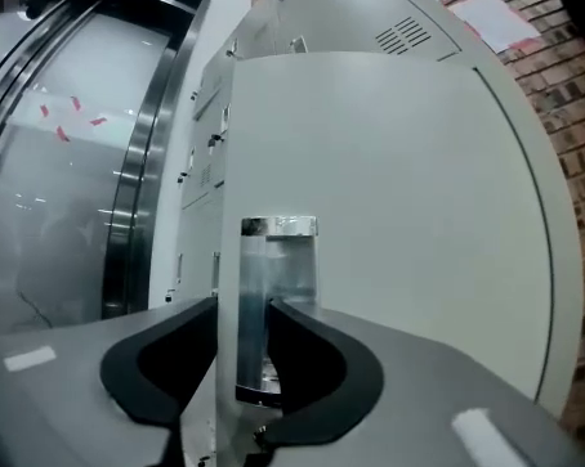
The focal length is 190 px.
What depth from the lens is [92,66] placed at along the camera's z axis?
487mm

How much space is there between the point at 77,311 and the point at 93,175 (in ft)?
1.998

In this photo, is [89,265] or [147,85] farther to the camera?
[147,85]

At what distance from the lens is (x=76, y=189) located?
50.3 cm

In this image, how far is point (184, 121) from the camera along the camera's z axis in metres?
0.718

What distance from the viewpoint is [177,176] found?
68.2 centimetres

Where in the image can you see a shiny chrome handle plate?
[281,292]

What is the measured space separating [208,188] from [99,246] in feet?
1.939

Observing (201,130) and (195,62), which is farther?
(195,62)

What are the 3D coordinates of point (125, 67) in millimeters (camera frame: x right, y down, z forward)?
(-952, -1001, 640)

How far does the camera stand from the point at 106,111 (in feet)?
1.920

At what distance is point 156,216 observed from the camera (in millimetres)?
615

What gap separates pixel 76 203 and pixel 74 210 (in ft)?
0.102

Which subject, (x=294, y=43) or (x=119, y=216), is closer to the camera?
(x=294, y=43)

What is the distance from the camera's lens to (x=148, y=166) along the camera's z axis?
1.985ft

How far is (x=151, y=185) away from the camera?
608mm

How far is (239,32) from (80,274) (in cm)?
125.1

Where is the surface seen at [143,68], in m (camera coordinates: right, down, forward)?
(-0.874, -1.028, 0.723)
